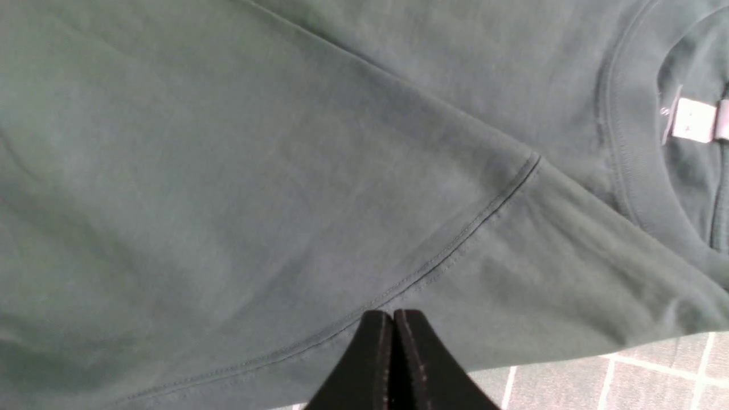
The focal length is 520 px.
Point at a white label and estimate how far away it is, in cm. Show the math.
Location: (691, 119)
Edge pixels: (691, 139), (699, 102)
Apparent span = √((699 - 691)² + (139 - 102)²) = 38 px
Physical span ≈ 2.0 cm
Distance = focal length · physical span / apparent span = 520 · 2.0 / 38 = 27.4 cm
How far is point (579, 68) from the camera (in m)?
0.255
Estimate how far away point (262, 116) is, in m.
0.236
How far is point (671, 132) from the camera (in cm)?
26.2
